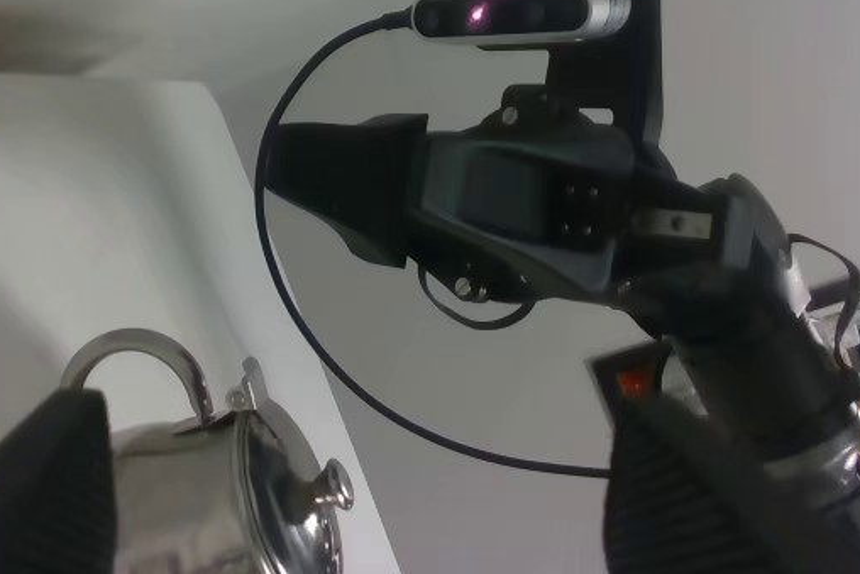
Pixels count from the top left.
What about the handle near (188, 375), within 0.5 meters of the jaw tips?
Yes
